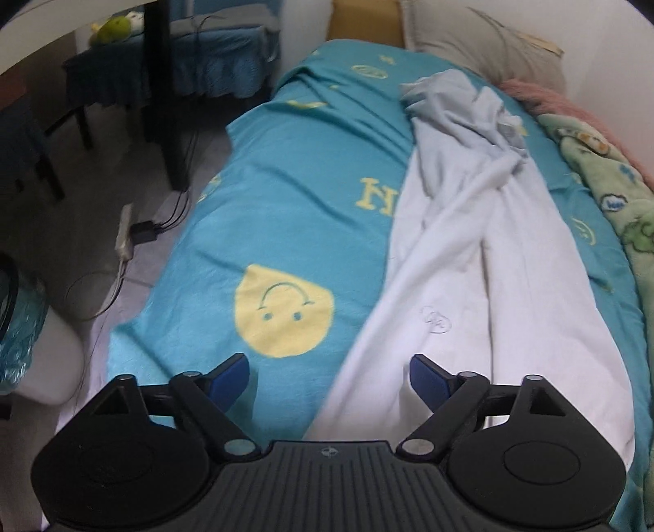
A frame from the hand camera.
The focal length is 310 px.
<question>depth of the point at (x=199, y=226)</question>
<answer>Depth: 26.8 cm.</answer>
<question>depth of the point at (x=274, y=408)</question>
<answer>Depth: 17.7 cm.</answer>
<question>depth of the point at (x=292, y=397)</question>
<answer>Depth: 18.2 cm.</answer>
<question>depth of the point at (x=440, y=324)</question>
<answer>Depth: 21.9 cm.</answer>
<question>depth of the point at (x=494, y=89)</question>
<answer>Depth: 71.3 cm.</answer>
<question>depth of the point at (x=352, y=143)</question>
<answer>Depth: 35.3 cm.</answer>
